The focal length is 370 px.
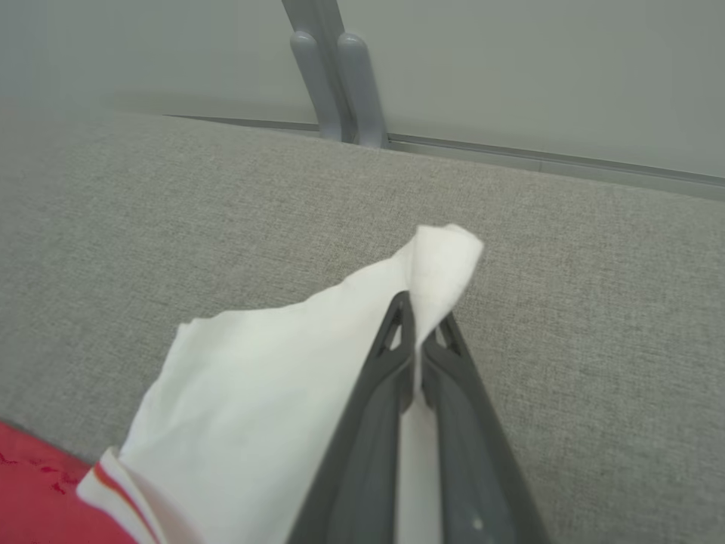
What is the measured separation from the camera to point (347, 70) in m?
0.501

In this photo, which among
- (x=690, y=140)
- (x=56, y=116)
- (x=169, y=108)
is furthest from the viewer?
(x=169, y=108)

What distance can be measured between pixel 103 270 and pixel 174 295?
0.048m

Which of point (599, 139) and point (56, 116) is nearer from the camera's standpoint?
point (56, 116)

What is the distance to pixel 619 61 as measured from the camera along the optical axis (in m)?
0.368

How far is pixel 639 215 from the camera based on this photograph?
0.582 ft

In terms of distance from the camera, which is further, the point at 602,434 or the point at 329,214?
the point at 329,214

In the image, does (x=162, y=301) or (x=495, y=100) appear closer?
(x=162, y=301)

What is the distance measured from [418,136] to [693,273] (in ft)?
1.529

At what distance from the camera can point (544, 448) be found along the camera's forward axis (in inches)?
5.25

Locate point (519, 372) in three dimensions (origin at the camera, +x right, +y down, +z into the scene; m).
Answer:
(0.064, 0.042, 0.148)

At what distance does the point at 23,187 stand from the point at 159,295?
0.152 m

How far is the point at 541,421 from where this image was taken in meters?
0.138

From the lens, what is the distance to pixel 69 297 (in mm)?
201

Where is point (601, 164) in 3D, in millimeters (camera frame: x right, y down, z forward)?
(336, -152, 489)

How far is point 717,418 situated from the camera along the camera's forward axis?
0.127 m

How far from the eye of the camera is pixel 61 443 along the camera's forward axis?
165 millimetres

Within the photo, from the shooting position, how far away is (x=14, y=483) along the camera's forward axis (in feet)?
0.508

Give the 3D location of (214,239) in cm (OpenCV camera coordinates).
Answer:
(-7.9, -1.7, 20.9)

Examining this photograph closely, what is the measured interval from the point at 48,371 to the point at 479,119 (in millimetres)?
511

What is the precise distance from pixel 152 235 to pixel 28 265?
0.070 m

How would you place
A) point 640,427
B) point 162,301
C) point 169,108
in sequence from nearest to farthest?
1. point 640,427
2. point 162,301
3. point 169,108

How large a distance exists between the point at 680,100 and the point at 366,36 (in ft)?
1.225
